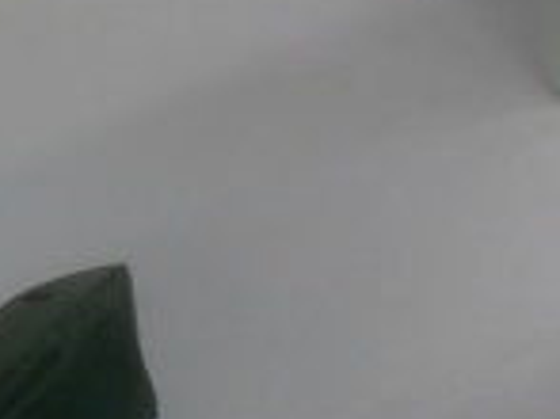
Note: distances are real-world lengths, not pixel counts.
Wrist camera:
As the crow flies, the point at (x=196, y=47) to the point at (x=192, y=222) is 2.0 inches.
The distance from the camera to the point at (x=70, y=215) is 6.6 inches.
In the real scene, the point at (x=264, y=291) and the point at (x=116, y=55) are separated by 2.9 inches, point to point.
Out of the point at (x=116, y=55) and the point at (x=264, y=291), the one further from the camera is the point at (x=116, y=55).
